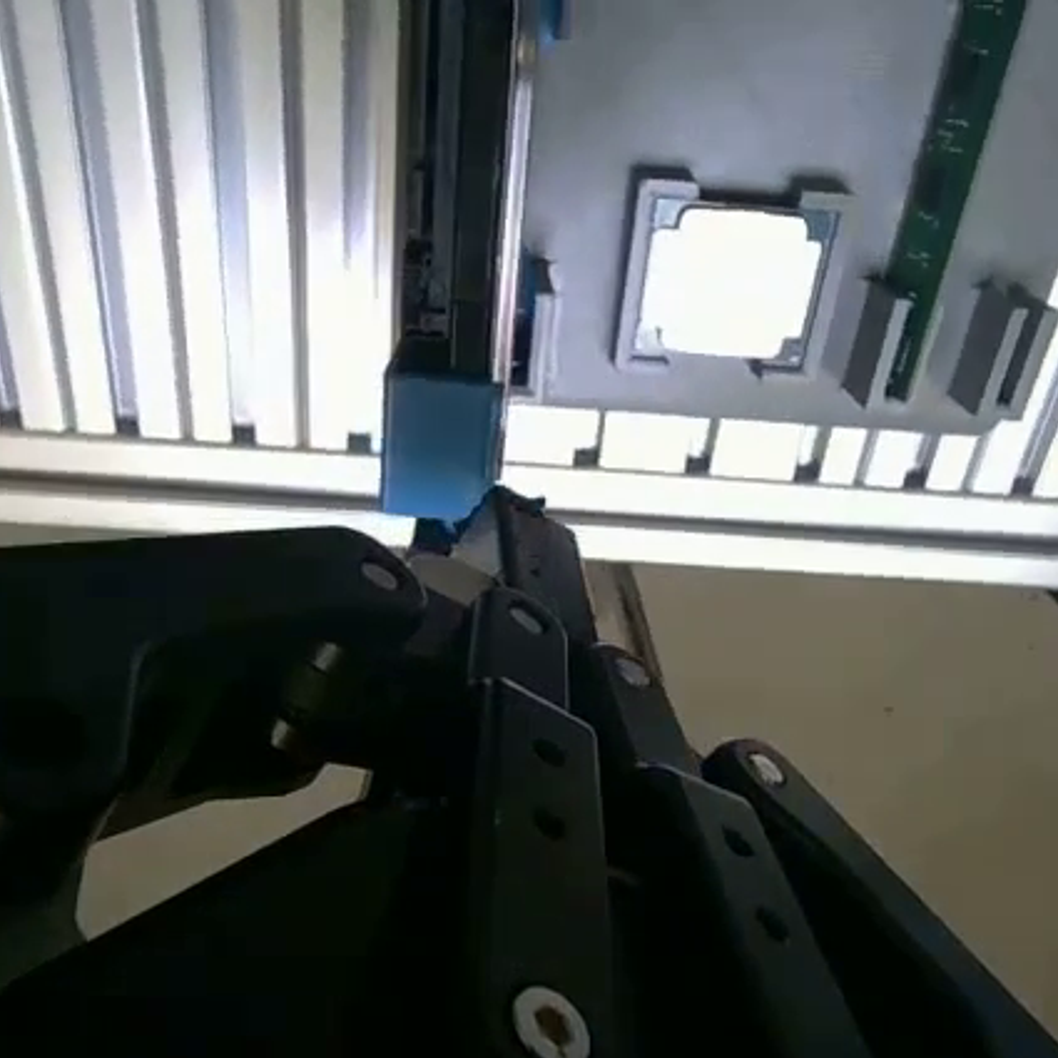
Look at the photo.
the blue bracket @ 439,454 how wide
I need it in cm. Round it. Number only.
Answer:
2
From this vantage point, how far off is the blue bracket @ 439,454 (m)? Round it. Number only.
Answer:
0.18
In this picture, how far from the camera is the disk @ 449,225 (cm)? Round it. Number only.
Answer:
16
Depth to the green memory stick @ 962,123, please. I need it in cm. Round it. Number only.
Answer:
27
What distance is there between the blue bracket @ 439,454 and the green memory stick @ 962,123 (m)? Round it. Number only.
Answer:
0.20
